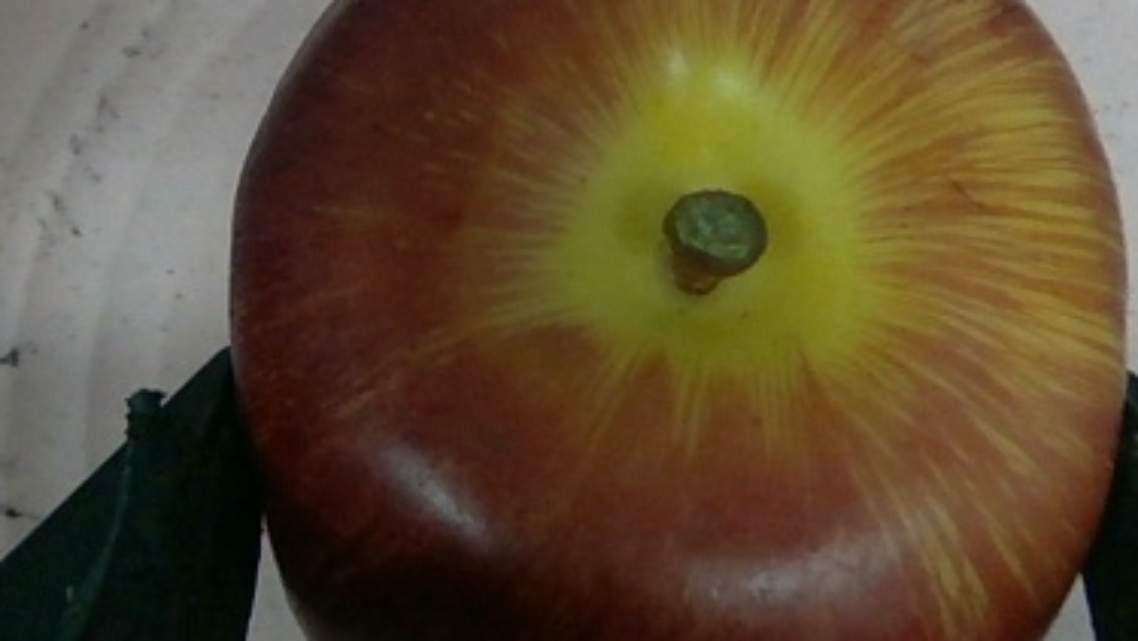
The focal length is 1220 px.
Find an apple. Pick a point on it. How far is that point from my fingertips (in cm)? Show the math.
Where the fingertips would meet: at (660, 396), depth ≈ 10.2 cm
Apple: at (678, 281), depth ≈ 8.2 cm
Forward = object depth - fingertip depth = 8.2 - 10.2 = -2.0 cm
Right of the fingertips ≈ -0.1 cm
Down from the fingertips ≈ -1.1 cm
Distance = √(forward² + right² + down²) = √((-2.0)² + (-0.1)² + (-1.1)²) = 2.3 cm
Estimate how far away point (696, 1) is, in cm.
8.7
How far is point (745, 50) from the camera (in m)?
0.086
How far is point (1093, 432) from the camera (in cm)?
8.3
